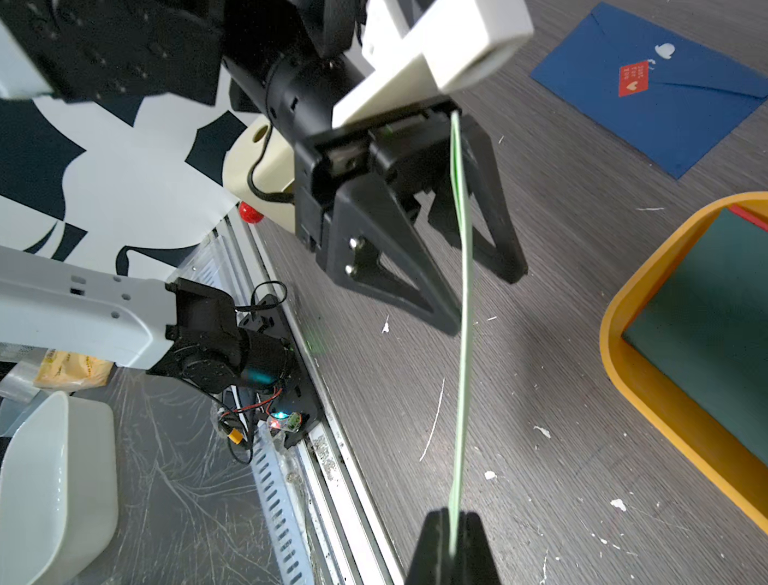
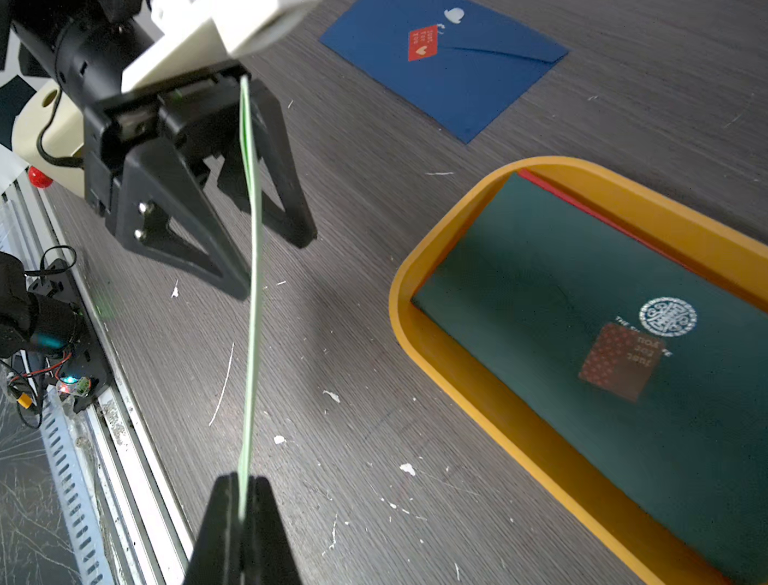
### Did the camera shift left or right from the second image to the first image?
left

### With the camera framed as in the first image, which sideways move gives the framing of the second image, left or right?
right

